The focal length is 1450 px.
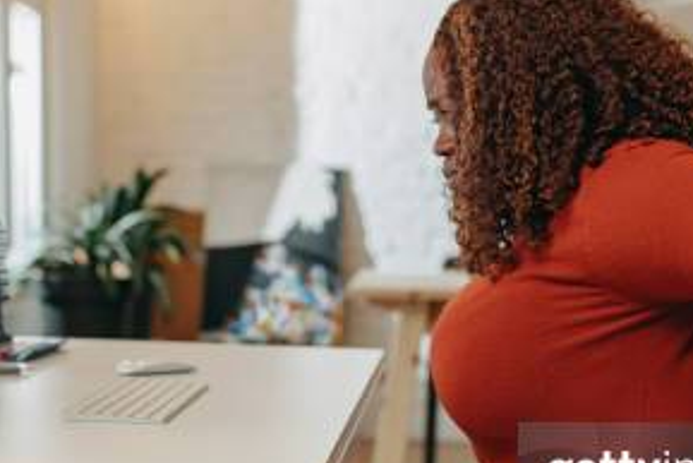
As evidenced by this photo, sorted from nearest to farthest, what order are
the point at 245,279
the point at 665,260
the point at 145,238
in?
1. the point at 665,260
2. the point at 145,238
3. the point at 245,279

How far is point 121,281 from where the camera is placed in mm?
4309

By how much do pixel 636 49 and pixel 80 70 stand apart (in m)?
4.14

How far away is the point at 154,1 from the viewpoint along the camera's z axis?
18.3ft

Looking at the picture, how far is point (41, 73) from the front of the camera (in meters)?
5.08

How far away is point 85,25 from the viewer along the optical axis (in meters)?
5.39

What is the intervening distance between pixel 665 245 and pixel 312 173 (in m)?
4.31

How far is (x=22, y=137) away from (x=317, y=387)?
10.8ft

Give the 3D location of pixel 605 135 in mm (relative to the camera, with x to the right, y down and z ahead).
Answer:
(243, -90, 1362)

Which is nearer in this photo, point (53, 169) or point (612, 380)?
point (612, 380)

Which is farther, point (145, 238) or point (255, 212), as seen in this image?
point (255, 212)

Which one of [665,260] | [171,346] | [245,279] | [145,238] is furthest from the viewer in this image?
[245,279]

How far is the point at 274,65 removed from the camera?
18.3 ft

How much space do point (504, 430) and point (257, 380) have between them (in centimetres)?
59

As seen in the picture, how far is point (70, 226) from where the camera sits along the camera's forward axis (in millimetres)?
4915

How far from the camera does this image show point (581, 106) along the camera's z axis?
1375 millimetres

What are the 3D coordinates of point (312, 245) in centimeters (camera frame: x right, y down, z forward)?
(-12, 5, 541)

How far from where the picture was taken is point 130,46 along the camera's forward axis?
5597 millimetres

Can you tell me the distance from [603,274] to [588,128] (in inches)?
6.1

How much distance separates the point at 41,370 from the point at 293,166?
141 inches

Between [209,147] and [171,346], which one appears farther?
[209,147]

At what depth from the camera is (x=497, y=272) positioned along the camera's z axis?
1389 mm

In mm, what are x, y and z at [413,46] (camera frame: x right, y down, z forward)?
(256, -700, 5568)
